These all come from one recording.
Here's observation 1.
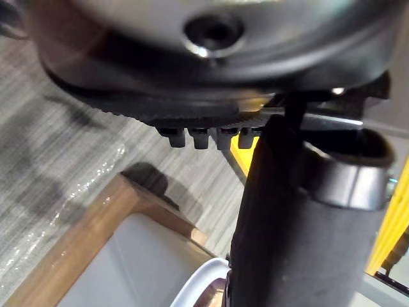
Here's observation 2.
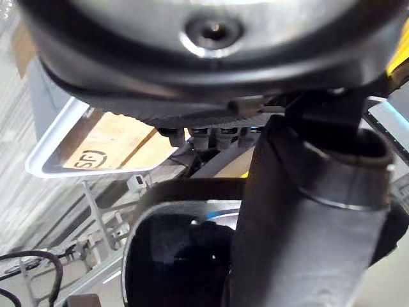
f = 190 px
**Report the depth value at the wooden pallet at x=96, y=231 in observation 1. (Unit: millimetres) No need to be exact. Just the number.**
614

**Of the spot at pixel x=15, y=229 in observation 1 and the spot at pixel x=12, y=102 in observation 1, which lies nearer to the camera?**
spot at pixel x=12, y=102 in observation 1

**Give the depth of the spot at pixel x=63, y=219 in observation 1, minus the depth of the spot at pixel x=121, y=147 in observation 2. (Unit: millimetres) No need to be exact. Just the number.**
122

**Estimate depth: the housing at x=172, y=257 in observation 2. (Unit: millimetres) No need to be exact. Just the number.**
133

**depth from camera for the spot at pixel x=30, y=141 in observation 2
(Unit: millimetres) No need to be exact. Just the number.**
1033

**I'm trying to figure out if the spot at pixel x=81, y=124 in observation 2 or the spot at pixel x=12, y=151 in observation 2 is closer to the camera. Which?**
spot at pixel x=81, y=124 in observation 2

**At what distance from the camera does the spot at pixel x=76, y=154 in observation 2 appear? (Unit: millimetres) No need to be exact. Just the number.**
455

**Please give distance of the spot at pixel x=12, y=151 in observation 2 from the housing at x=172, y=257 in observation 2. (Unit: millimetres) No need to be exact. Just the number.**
1381

